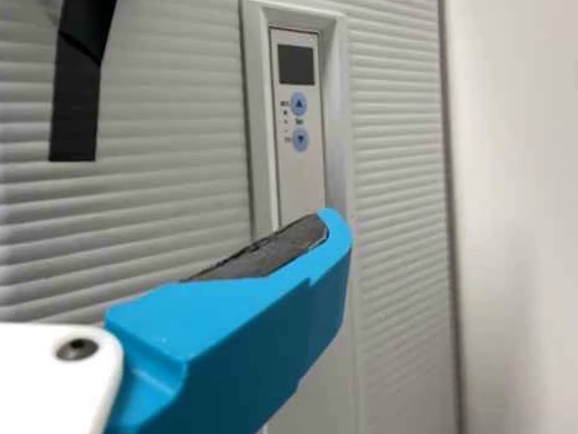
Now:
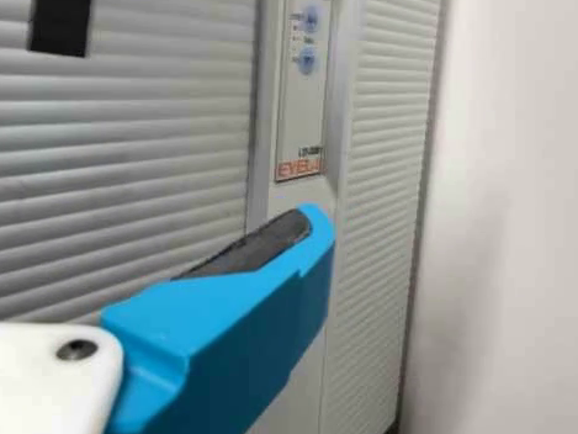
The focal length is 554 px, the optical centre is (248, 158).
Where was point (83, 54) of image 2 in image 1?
[93, 159]
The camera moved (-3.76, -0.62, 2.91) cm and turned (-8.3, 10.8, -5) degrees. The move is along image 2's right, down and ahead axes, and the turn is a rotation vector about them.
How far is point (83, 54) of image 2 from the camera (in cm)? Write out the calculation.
Match in image 1: (93, 159)
Lens distortion: small
Without the rotation = (93, 159) rotated by (8.3, -10.8, 5) degrees = (-26, 55)
Disparity in x = -26 − 83 = -109 px
Pixels from centre = -26 − 248 = -274 px
Depth = (focal length × move right − pixels from centre × move ahead) ÷ disparity = (554 × (-3.76) − (-274) × 2.91) ÷ (-109) = (-2083.04 − (-797.34)) ÷ (-109) = -1285.7 ÷ (-109) = 11.8 cm
